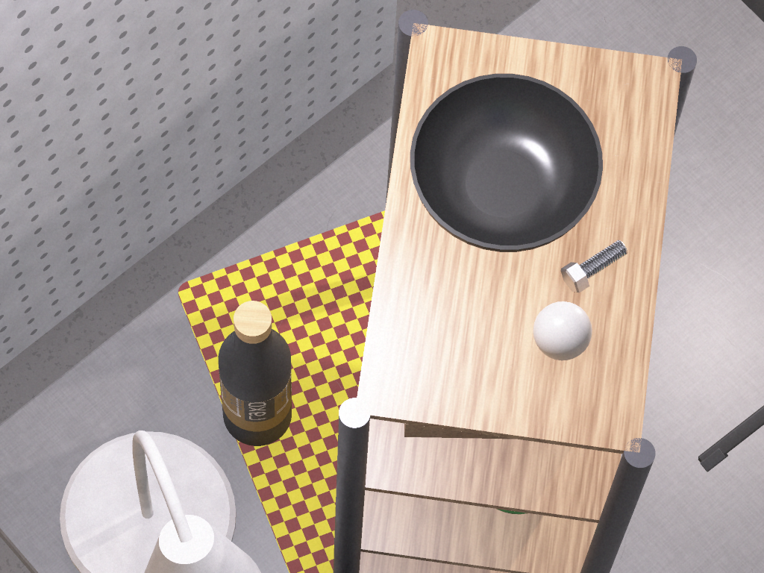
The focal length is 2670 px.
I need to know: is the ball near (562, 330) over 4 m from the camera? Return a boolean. False
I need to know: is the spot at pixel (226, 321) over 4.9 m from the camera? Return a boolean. False
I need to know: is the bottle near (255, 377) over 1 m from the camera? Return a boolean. True
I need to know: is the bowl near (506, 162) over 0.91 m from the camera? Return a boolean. True
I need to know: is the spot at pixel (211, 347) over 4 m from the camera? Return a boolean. False
